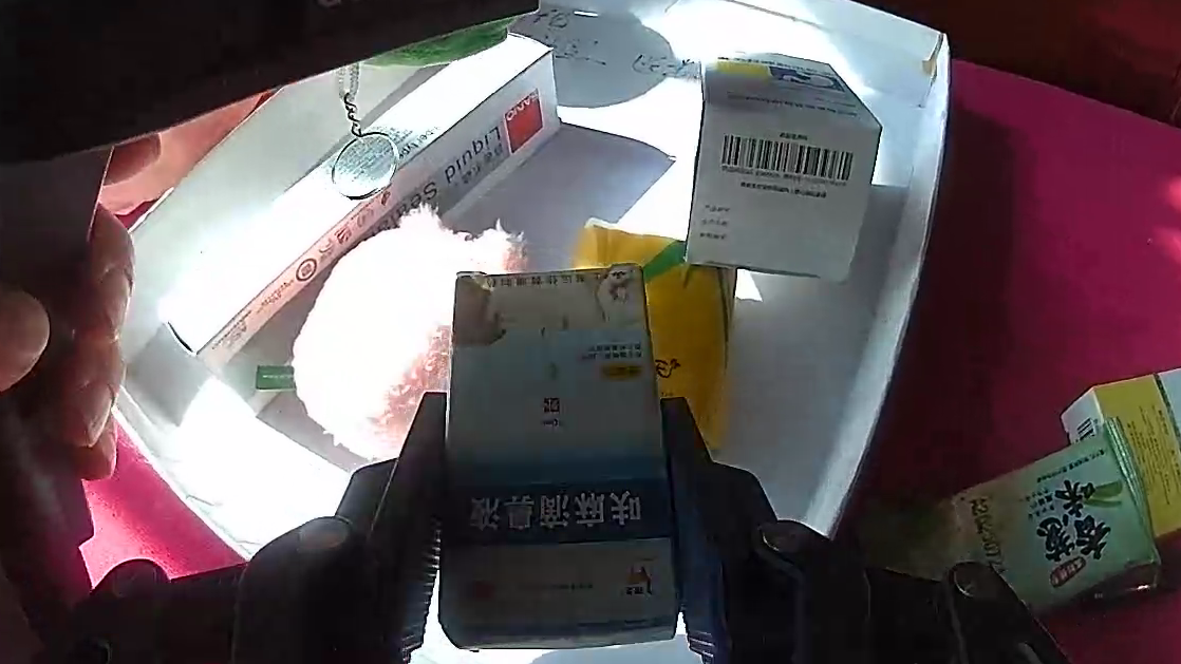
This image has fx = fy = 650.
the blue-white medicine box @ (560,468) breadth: 3.5 cm
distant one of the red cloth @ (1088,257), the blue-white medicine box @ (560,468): the red cloth
